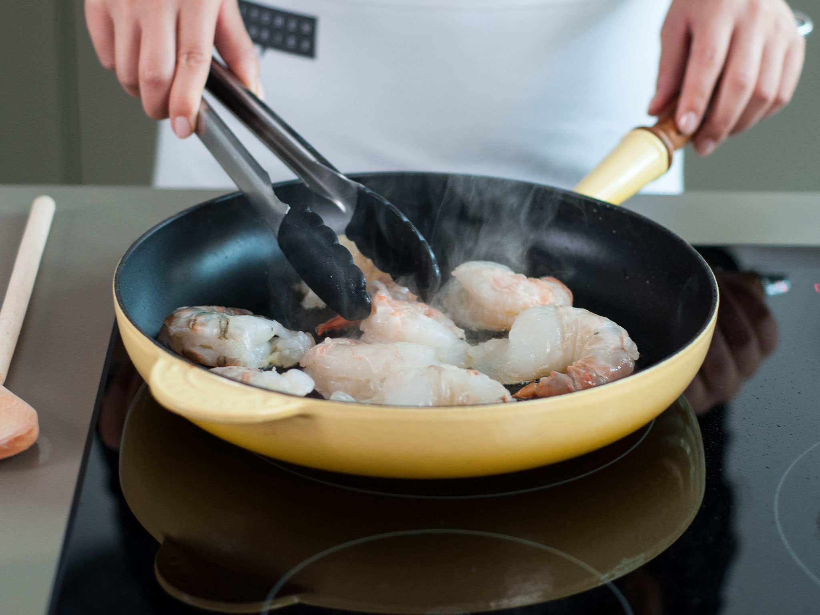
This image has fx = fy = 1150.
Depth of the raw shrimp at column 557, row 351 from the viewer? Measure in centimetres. That's 50.2 centimetres.
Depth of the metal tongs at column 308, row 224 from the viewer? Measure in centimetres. That's 51.9 centimetres.
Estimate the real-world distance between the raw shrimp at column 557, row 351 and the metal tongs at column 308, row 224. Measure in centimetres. Looks like 12.5 centimetres.
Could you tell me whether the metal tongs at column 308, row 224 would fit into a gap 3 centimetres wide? No
